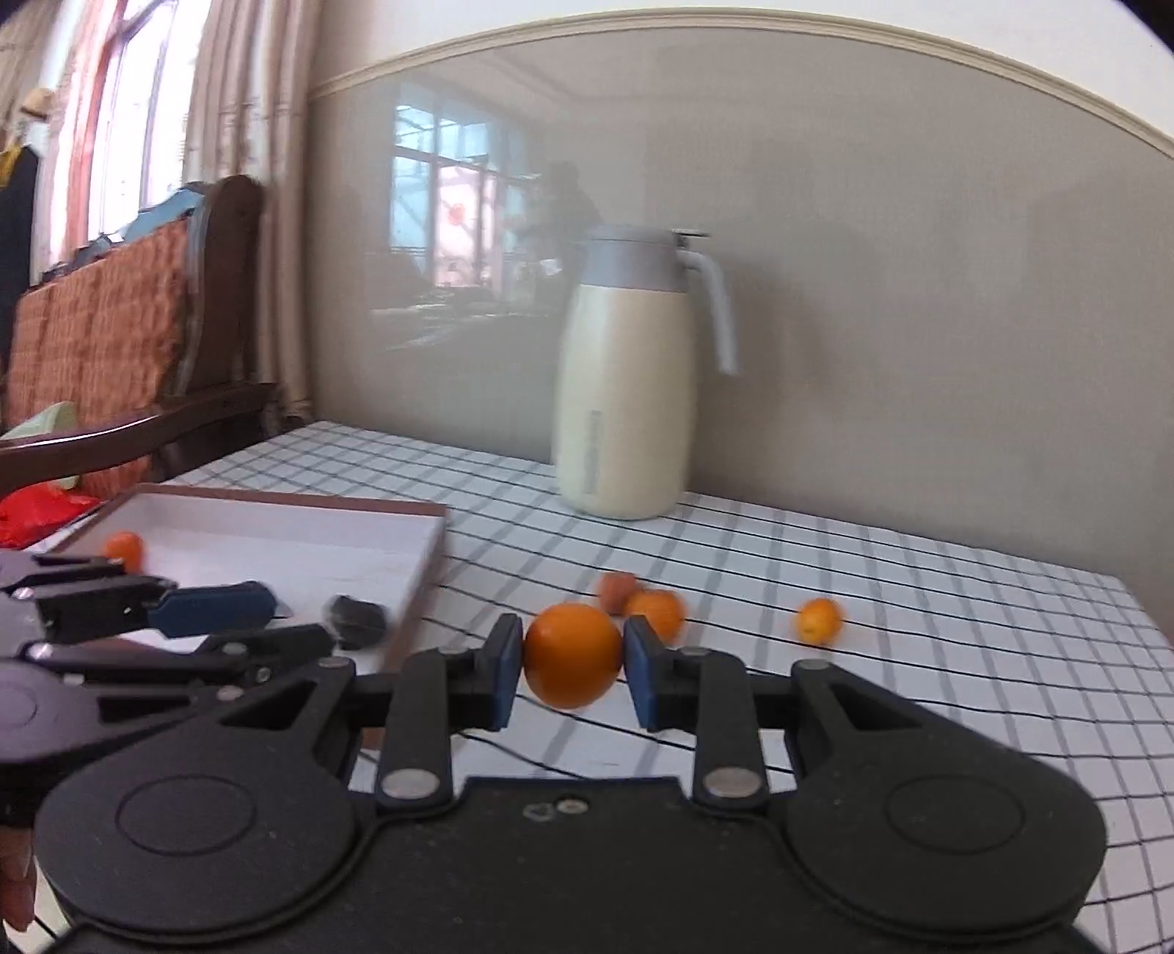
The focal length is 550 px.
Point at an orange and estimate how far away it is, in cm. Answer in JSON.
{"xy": [572, 650], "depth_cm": 13.0}
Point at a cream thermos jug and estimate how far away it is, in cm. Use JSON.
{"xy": [625, 412], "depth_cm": 47.8}
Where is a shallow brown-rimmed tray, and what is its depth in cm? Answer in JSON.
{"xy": [312, 548], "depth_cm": 42.4}
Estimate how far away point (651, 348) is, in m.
0.461
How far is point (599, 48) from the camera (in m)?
0.481
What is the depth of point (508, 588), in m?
0.406
